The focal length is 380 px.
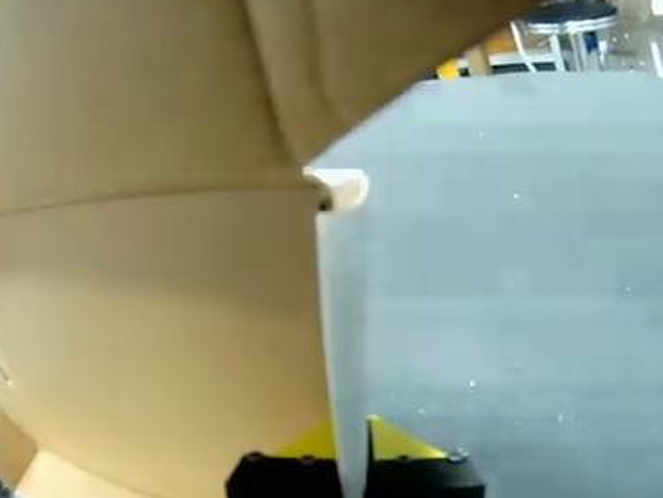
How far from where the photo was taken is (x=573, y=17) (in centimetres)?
91.0

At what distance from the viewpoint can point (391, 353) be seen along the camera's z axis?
0.688 feet

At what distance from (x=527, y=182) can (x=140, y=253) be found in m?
0.265

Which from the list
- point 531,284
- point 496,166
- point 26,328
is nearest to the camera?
point 26,328

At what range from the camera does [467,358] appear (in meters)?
0.184

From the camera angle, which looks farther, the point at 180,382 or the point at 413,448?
the point at 180,382

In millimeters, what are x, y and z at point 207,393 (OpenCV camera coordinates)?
(-41, 46, 113)

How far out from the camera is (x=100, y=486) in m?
0.141

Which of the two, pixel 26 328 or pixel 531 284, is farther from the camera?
pixel 531 284

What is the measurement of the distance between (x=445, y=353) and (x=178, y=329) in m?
0.141

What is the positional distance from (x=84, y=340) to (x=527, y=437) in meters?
0.190

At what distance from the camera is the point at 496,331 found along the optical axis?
0.186m

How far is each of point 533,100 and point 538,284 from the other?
26.3cm

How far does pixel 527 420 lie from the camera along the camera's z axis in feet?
0.471

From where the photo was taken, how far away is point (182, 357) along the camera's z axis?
4.40 inches

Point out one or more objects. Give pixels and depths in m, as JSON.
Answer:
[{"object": "box", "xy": [109, 315], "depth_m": 0.115}]

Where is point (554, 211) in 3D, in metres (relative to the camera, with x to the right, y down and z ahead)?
(0.151, -0.027, 0.227)

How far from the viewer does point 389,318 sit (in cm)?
23.0
